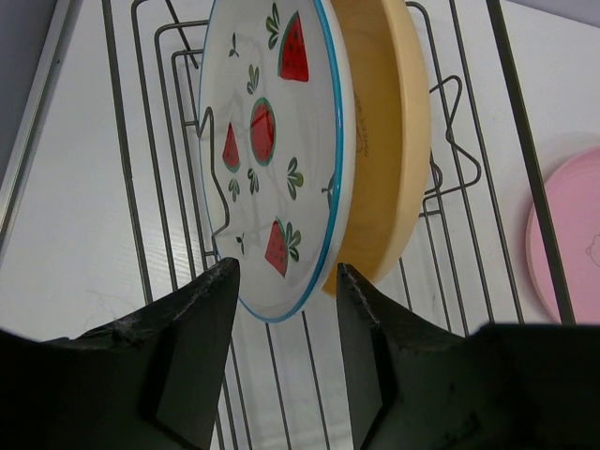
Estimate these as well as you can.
From the camera's point of view, is point (415, 207) more than 270 millimetres away?
(1) No
(2) Yes
Answer: (1) No
Quick one: depth of point (102, 257)?
(1) 814 millimetres
(2) 307 millimetres
(3) 500 millimetres
Answer: (2) 307 millimetres
Tell me which of point (83, 341) and point (273, 112) is more distant from the lens.
(1) point (273, 112)
(2) point (83, 341)
Answer: (1) point (273, 112)
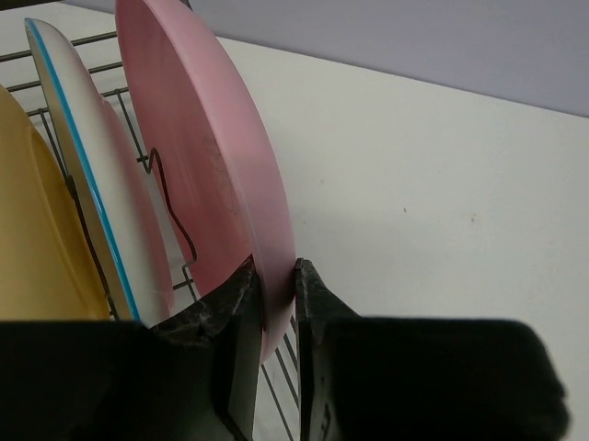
From the camera's point of view, is point (104, 197) more than 200 millimetres away?
(1) Yes
(2) No
Answer: (2) No
Quick one: depth of point (376, 289)?
(1) 1695 millimetres
(2) 593 millimetres
(3) 351 millimetres
(4) 1003 millimetres
Answer: (3) 351 millimetres
Tell me which of point (500, 261) and point (285, 224) is more distant from the lens.
(1) point (285, 224)
(2) point (500, 261)
Answer: (2) point (500, 261)
